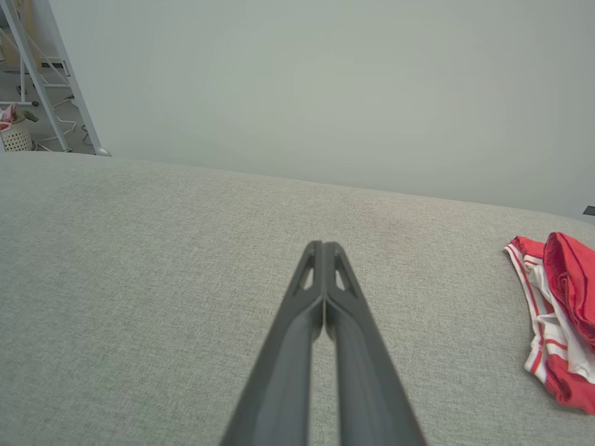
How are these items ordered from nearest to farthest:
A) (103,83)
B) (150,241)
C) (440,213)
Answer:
(150,241)
(440,213)
(103,83)

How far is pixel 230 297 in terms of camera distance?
0.269 metres

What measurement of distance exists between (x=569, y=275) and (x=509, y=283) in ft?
0.203

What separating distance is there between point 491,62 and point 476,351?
46.3cm

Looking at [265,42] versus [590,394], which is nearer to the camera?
[590,394]

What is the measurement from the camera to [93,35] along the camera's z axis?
638mm

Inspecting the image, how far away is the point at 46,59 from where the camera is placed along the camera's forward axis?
8.477 feet

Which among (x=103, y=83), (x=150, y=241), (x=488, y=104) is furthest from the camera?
(x=103, y=83)

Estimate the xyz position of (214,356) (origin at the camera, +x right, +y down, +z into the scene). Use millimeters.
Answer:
(-62, 100, 229)

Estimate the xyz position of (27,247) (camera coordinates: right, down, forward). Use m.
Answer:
(-0.280, 0.025, 0.319)

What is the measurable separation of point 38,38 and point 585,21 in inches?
141.75

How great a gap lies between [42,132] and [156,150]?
1226mm

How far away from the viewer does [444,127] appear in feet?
1.776

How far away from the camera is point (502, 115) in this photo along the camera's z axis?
1.654 feet

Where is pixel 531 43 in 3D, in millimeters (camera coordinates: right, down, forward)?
(358, -277, 436)

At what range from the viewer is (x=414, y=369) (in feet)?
0.721

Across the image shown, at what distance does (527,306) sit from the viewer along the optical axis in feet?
0.880

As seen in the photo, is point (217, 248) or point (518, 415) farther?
point (217, 248)

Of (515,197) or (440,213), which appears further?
(515,197)

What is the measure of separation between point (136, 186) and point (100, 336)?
24.0 cm

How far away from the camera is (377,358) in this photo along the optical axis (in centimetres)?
6.3

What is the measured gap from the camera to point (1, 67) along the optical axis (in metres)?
2.143

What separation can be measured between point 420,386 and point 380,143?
475 millimetres
